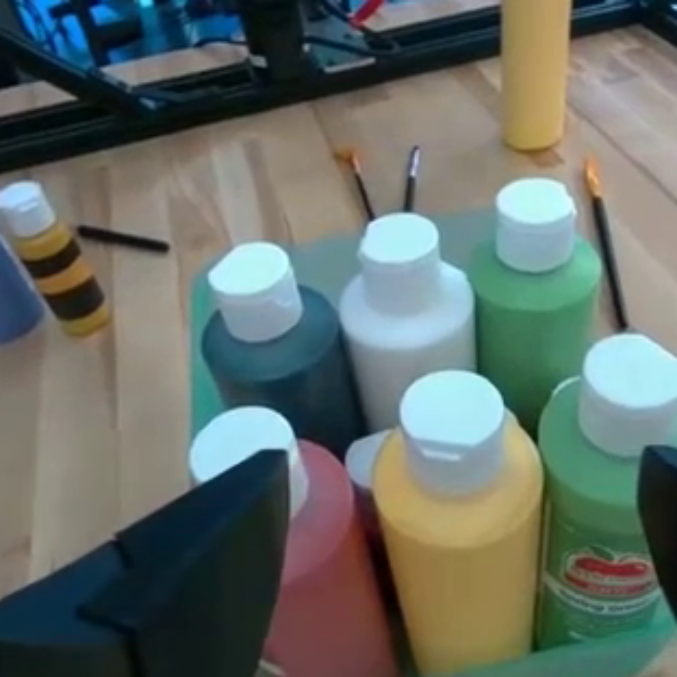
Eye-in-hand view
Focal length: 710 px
Question: Turn the picture a full 360 degrees. Is the green bottle located at (619, 411) now to the left or right of the white cap located at (252, 280)? Format: JSON
Answer: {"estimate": "right"}

Question: Cutting away the image from the top down, is the yellow bottle located at (458, 476) gone before the white cap located at (252, 280)? Format: JSON
Answer: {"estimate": "no"}

Question: Poking the yellow bottle located at (458, 476) so it drifts toward the white cap located at (252, 280): left or right side, as the camera sees it? Format: JSON
Answer: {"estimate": "right"}

Question: With y measured upward from the image's bottom edge, which of the white cap located at (252, 280) or the green bottle located at (619, 411) comes first when sorting by y ascending? Format: JSON
Answer: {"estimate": "the green bottle"}

Question: Packing a shelf left to right in the order shown in the photo, does the green bottle located at (619, 411) go in before or after the yellow bottle located at (458, 476)? Format: JSON
Answer: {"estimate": "after"}

